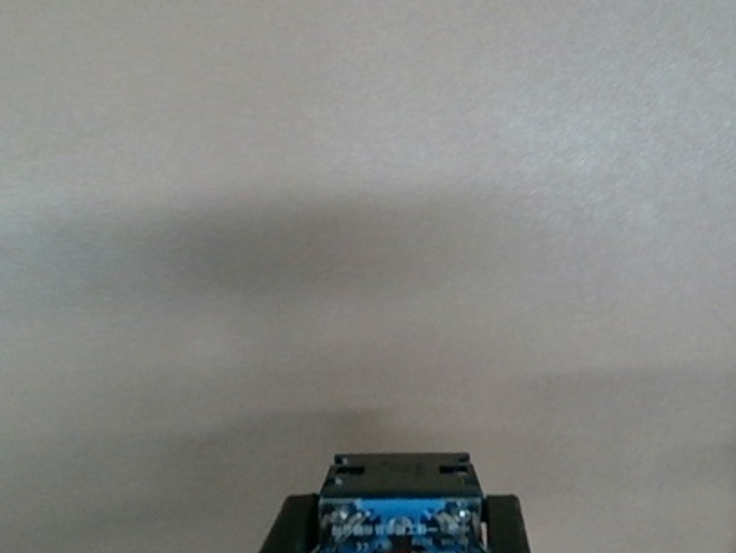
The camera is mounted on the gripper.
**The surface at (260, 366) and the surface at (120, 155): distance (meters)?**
0.077 m

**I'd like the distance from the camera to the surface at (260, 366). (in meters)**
0.226 m

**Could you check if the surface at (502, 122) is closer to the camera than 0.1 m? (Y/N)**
N

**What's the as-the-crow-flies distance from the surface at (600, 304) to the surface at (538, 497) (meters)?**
0.065 m

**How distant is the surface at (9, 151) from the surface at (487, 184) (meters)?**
0.146 m

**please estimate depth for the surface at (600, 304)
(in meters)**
0.211 m

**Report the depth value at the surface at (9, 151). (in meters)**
0.226 m

